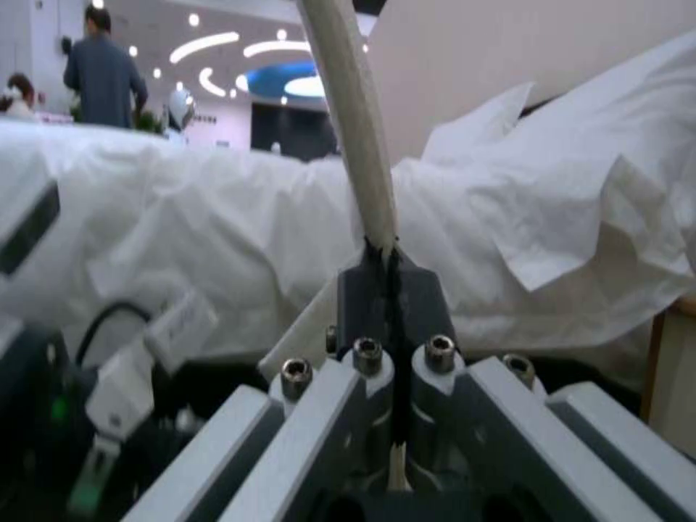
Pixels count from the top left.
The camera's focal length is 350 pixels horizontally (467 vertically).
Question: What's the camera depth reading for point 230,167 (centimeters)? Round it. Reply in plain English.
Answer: Roughly 47 cm from the viewpoint.

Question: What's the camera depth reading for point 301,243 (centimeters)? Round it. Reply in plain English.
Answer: Point 301,243 sits about 45 cm away.

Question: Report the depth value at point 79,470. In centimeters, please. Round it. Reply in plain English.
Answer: Roughly 18 cm from the viewpoint.

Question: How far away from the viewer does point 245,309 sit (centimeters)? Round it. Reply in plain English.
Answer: Approximately 44 cm.

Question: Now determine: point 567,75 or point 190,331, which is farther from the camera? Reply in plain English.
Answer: It's point 567,75.

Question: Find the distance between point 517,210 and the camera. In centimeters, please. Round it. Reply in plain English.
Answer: The camera is 49 cm from point 517,210.

